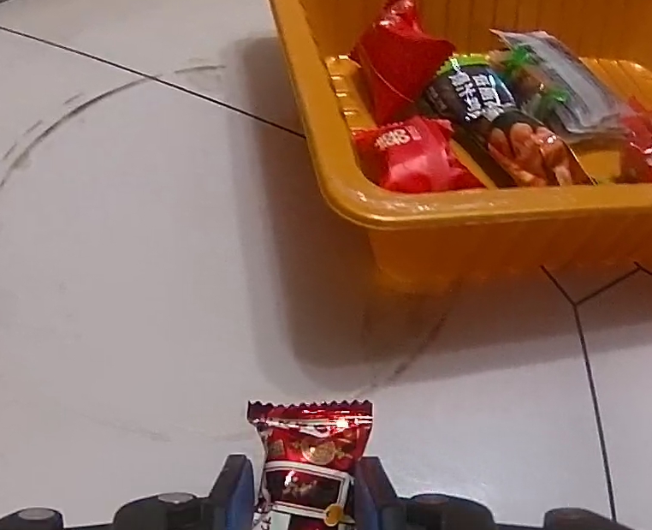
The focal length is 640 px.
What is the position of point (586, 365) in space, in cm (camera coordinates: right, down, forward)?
(10.1, 3.7, 23.0)

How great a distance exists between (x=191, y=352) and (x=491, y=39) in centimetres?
25.4

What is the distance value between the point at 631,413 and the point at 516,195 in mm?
101

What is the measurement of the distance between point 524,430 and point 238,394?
0.10 meters

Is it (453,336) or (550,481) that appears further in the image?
(453,336)

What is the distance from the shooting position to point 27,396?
208 mm

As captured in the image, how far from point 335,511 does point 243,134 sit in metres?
0.20

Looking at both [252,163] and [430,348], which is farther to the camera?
[252,163]

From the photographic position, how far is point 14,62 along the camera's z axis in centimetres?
34.3

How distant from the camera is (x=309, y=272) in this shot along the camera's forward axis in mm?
250

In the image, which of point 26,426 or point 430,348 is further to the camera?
point 430,348

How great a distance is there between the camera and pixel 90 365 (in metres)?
0.22

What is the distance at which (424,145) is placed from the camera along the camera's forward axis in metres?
0.25

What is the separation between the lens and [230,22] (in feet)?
1.22

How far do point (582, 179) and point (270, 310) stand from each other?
14.4 centimetres

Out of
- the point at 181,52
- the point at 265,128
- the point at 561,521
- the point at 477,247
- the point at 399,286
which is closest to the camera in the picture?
the point at 561,521

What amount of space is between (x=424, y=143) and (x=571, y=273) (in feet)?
0.27

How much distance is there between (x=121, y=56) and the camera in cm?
34.5

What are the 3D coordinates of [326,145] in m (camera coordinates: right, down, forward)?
(0.000, -0.036, 0.191)

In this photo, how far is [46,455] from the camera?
7.65 inches

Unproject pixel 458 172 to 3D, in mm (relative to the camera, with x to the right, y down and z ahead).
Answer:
(52, -37, 249)

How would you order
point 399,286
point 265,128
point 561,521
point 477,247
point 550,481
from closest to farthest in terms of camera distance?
point 561,521, point 550,481, point 477,247, point 399,286, point 265,128

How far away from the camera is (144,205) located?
26.9 centimetres
